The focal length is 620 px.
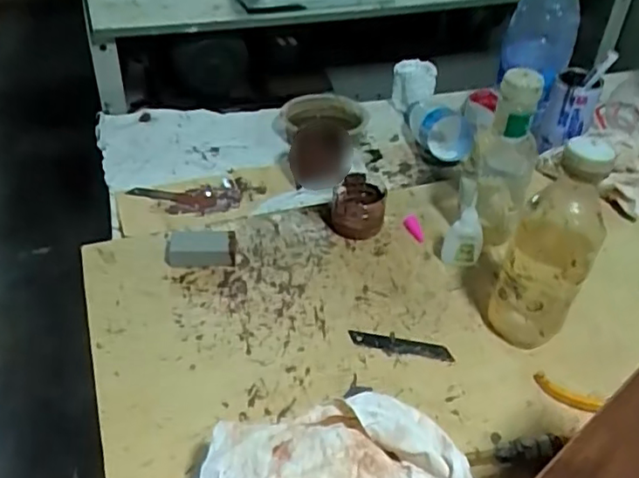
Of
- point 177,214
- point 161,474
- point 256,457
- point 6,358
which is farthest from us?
point 6,358

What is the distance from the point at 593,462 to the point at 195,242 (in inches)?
19.19

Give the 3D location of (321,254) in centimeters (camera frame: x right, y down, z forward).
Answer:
(0.2, 1.7, 70.4)

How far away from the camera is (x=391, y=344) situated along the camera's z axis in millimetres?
604

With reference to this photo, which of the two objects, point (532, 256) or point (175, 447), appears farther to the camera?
point (532, 256)

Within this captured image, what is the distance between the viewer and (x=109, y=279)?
2.149ft

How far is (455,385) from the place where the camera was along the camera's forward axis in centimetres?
57.3

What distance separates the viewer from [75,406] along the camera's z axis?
162.6 centimetres

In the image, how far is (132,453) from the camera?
50.4 centimetres

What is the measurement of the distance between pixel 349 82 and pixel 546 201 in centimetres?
117.0

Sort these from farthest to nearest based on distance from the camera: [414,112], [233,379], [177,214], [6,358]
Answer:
[6,358] → [414,112] → [177,214] → [233,379]

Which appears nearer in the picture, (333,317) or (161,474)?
(161,474)

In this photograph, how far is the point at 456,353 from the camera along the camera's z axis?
1.963 feet

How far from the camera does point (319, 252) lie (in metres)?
0.70

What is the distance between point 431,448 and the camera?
438mm

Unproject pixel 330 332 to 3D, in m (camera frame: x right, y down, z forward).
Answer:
(0.011, 0.094, 0.620)

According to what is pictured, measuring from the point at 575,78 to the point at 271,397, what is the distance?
0.62 meters

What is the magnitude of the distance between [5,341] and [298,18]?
47.48 inches

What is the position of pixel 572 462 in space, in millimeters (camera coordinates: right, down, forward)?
(113, 100, 277)

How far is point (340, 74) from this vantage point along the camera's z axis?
159.3 cm

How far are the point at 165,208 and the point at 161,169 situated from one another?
86 millimetres

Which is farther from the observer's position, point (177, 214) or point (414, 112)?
point (414, 112)

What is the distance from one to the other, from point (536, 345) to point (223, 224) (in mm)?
370
